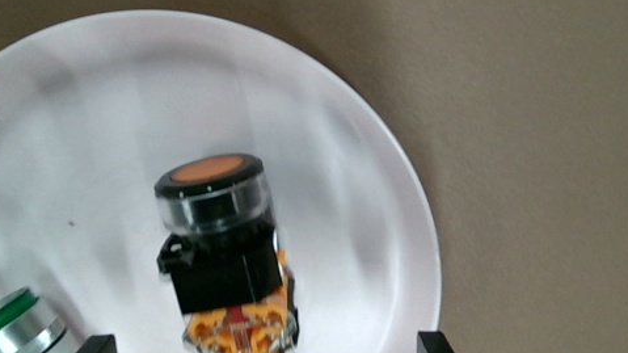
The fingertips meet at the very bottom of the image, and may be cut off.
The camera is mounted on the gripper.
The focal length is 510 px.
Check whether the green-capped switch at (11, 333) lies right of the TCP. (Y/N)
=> N
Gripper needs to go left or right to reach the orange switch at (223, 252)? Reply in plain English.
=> left
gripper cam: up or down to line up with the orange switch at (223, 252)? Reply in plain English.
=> Camera frame says up.
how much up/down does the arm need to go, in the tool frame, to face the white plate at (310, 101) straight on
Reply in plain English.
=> It's 3.0 inches up.
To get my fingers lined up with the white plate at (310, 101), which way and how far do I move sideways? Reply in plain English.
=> It's 0.6 inches right.
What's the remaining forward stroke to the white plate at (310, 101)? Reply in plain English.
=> Around 0.5 inches forward.
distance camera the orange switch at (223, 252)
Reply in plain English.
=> Its depth is about 6.1 inches.
